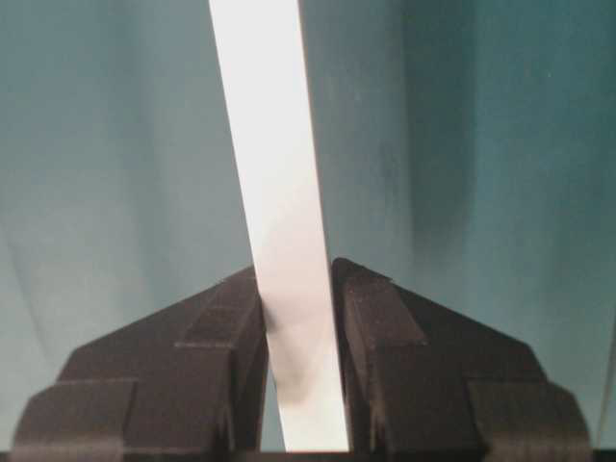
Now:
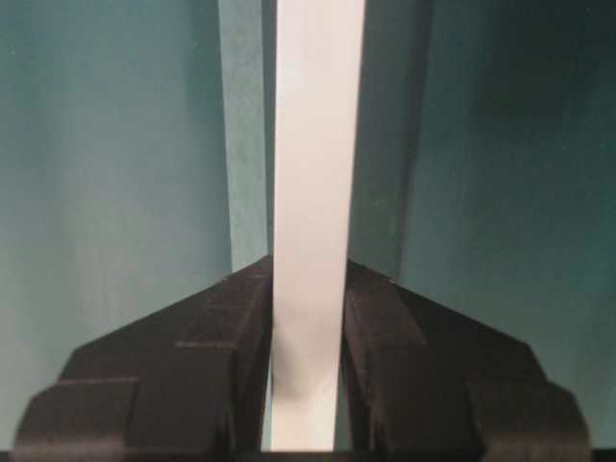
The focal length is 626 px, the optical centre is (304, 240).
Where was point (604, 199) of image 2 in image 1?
[498, 63]
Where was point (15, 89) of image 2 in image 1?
[111, 27]
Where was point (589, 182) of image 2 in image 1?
[485, 52]
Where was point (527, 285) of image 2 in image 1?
[457, 132]
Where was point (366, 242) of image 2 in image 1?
[343, 111]
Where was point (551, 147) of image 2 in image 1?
[456, 30]
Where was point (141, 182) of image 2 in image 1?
[192, 83]
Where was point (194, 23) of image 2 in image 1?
out of view
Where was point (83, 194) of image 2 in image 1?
[156, 95]
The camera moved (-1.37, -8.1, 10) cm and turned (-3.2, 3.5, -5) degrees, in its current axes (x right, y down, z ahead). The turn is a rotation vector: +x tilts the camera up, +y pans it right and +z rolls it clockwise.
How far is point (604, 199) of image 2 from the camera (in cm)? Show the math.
Same point in image 1: (498, 63)
Lens distortion: small
Without the rotation = (498, 63) rotated by (3.2, -3.5, 5) degrees = (476, 44)
Shift in y = 44 - 199 = -155 px
Pixels from centre = 44 - 240 = -196 px
Depth = (focal length × move down - pixels from centre × move ahead) / shift = (626 × (-8.1) - (-196) × 10) / (-155) = (-5070.6 - (-1960)) / (-155) = -3110.6 / (-155) = 20.1 cm
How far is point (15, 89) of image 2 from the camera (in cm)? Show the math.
Same point in image 1: (111, 27)
Lens distortion: small
Without the rotation = (111, 27) rotated by (3.2, -3.5, 5) degrees = (85, -36)
Shift in y = -36 - 89 = -125 px
Pixels from centre = -36 - 240 = -276 px
Depth = (focal length × move down - pixels from centre × move ahead) / shift = (626 × (-8.1) - (-276) × 10) / (-125) = (-5070.6 - (-2760)) / (-125) = -2310.6 / (-125) = 18.5 cm
